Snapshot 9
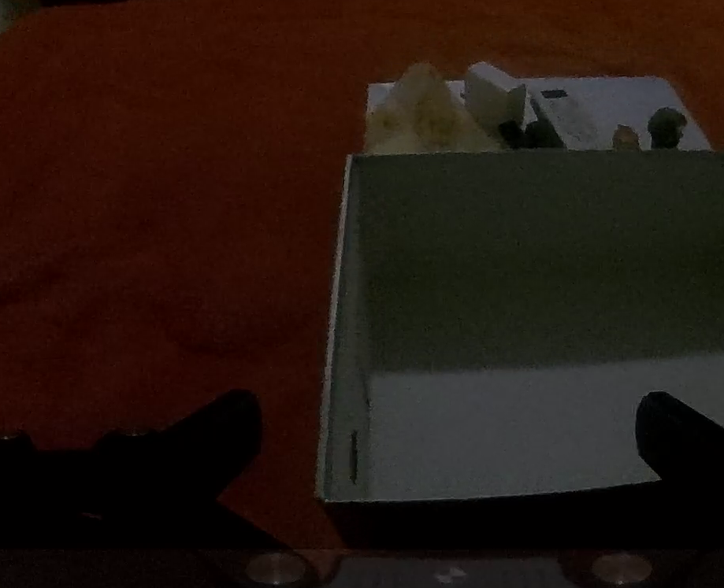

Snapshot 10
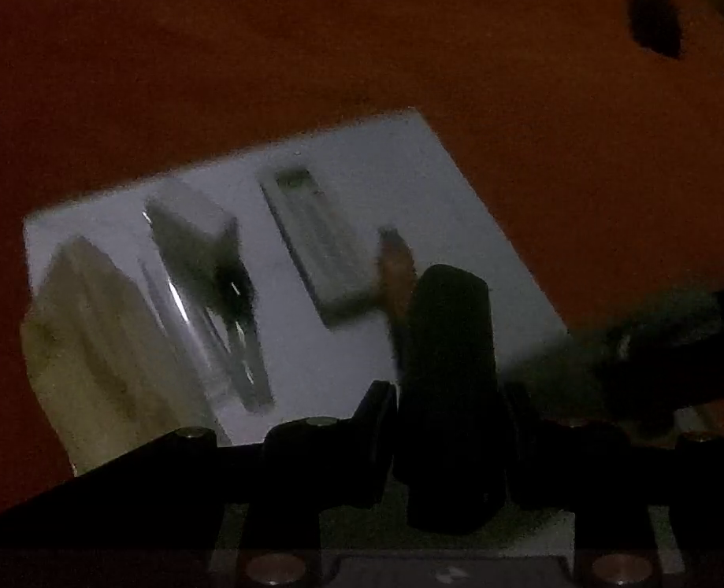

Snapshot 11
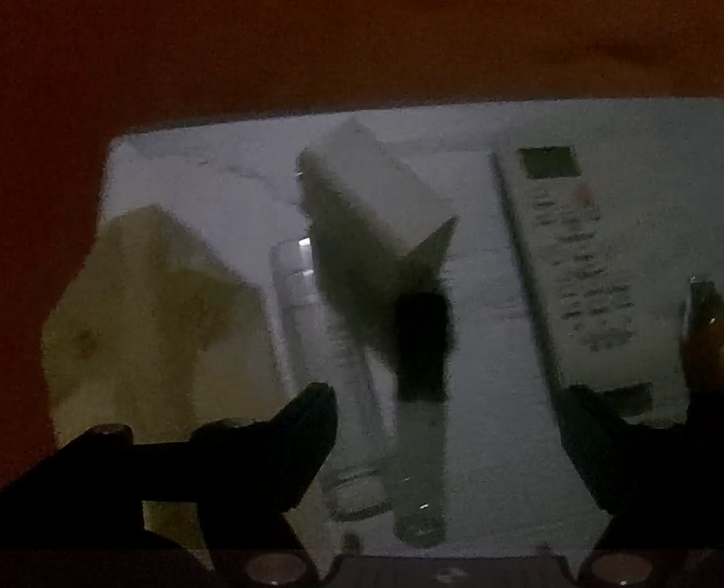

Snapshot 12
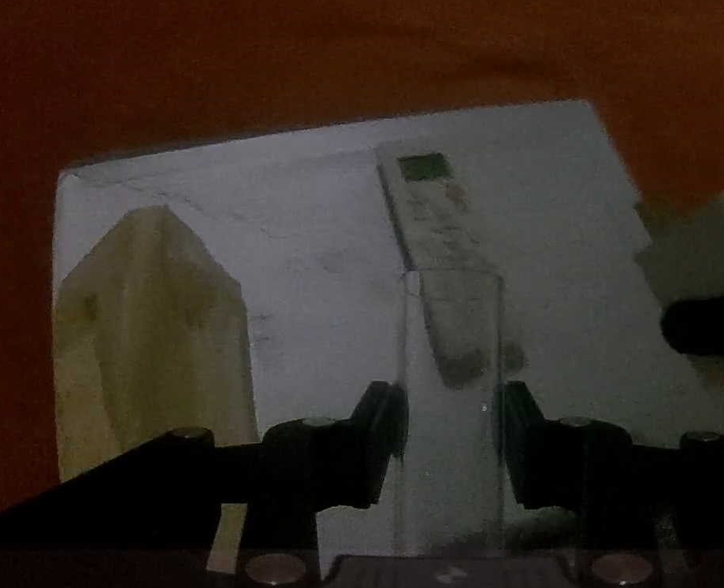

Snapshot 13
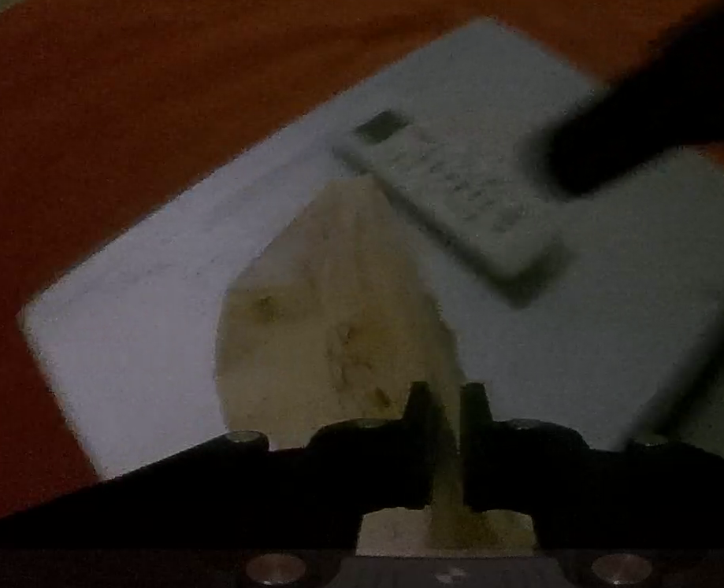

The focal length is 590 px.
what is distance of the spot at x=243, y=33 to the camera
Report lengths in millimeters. 452 mm.
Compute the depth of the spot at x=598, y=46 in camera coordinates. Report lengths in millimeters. 414 mm.
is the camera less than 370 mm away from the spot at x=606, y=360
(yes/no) Yes.
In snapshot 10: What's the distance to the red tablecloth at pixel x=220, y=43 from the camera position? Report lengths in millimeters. 580 mm.
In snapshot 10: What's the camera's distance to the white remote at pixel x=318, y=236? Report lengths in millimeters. 412 mm.
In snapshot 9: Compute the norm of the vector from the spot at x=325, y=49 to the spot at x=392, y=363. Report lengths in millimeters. 513 mm.
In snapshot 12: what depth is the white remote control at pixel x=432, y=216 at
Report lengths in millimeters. 311 mm.
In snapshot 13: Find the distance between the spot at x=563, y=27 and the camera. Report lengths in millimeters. 428 mm.
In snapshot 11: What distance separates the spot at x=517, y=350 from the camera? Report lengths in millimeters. 243 mm.
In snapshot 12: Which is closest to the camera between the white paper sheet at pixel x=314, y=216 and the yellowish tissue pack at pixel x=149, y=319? The yellowish tissue pack.
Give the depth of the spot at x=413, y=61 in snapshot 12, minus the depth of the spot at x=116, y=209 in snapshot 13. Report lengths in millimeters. 60 mm.
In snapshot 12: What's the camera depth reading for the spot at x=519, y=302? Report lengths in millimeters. 310 mm.
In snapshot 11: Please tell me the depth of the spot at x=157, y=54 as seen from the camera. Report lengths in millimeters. 349 mm.
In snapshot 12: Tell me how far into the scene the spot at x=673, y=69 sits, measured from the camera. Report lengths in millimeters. 448 mm.
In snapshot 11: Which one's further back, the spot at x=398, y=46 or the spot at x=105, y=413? The spot at x=398, y=46.
